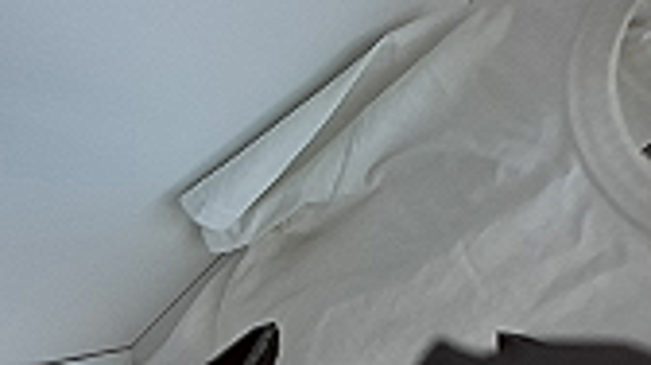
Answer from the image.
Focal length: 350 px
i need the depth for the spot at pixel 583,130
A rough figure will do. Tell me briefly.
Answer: Roughly 215 millimeters.
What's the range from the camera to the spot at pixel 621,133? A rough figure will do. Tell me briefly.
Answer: Maybe 204 millimeters.
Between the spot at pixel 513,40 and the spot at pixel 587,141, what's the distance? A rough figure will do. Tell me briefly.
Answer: 87 millimeters or so.
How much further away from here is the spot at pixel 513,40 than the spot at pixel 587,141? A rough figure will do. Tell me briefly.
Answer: About 32 millimeters further away.
